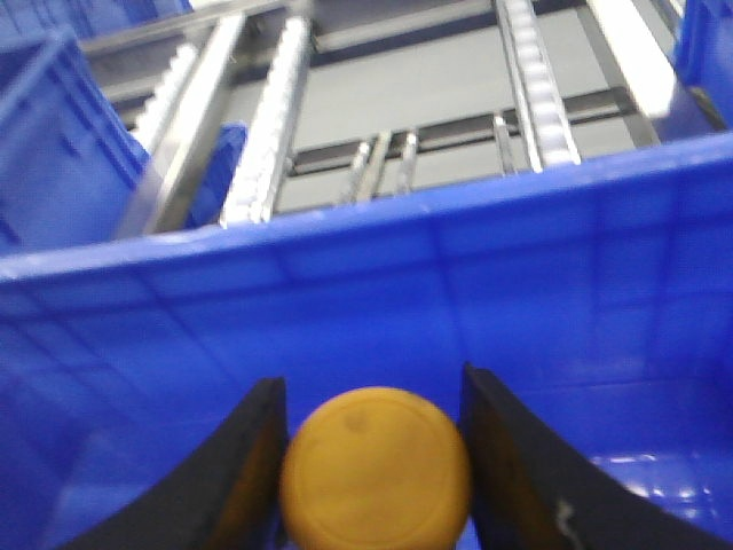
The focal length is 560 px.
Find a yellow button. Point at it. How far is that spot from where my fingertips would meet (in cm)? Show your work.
Where the fingertips would meet: at (374, 415), depth ≈ 11.7 cm
Yellow button: at (378, 472), depth ≈ 9.6 cm
Ahead = object depth − fingertip depth = 9.6 − 11.7 = -2.1 cm
Right of the fingertips ≈ 0.1 cm
Down from the fingertips ≈ 0.4 cm
Distance = √(ahead² + right² + down²) = √((-2.1)² + 0.1² + 0.4²) = 2.1 cm
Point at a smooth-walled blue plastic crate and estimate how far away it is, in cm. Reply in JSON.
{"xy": [578, 281], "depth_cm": 25.0}
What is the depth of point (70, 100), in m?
0.50
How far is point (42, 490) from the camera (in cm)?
34.8
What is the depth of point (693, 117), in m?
0.41
